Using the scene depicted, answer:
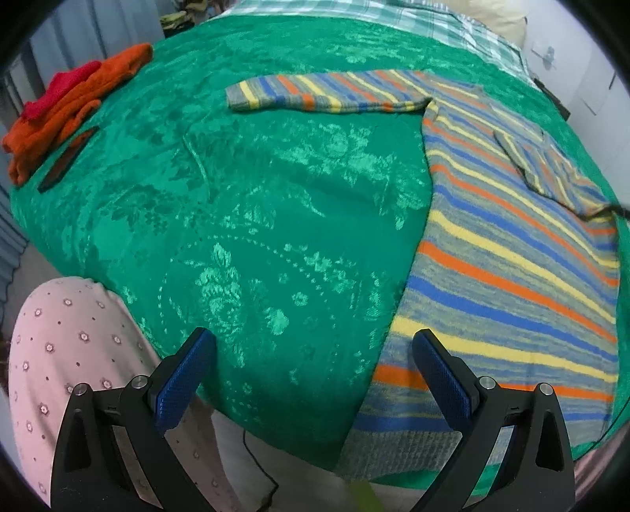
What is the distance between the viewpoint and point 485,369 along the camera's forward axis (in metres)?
0.113

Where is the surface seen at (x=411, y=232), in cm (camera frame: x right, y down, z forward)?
(6.7, -2.0, 15.5)

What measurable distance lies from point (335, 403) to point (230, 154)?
0.199m

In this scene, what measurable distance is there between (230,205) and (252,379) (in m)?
0.113

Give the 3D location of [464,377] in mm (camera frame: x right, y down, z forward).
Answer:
(56, 43, 69)

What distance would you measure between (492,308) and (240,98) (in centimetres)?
30.3

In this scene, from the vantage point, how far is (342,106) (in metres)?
0.209

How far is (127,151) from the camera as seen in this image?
0.199 metres

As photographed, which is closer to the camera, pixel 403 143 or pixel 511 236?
pixel 511 236

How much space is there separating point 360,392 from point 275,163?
170 mm

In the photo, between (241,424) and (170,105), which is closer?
(241,424)

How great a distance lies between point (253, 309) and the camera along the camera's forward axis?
131 mm

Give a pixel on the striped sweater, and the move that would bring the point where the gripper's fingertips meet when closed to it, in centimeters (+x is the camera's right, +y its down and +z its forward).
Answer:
(512, 275), offset (15.2, -2.4, 0.7)

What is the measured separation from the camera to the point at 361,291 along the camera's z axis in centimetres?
13.6

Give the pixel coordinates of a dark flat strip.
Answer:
[66, 159]

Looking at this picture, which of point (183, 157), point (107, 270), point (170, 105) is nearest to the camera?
point (107, 270)

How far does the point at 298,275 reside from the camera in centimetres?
13.9

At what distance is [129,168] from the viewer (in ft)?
0.596

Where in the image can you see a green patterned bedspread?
[244,205]

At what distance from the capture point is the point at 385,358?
0.388 feet
